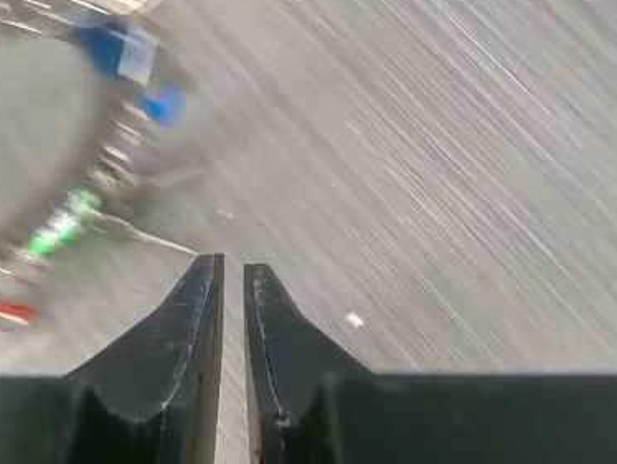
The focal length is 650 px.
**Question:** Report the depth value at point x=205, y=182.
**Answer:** Close to 32.0 centimetres.

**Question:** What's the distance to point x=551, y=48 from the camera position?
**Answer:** Looks like 34.3 centimetres.

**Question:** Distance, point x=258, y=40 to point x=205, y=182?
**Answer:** My estimate is 8.4 centimetres.

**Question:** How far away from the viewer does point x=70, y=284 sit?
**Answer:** About 30.6 centimetres from the camera.

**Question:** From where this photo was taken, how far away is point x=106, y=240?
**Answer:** The camera is 31.2 centimetres from point x=106, y=240.

